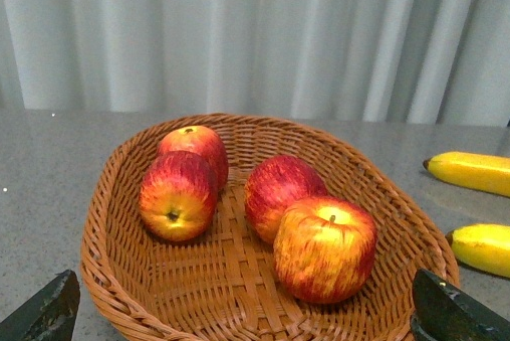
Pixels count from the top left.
Looking through the wrist camera, the vertical separation between the gripper's forward line and the apple basket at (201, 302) is 14 centimetres down.
Centering the tool tip on the apple basket calls for a sideways translation of 1 centimetre to the left.
The remaining forward travel before the fingers are even with the apple basket is 13 centimetres.
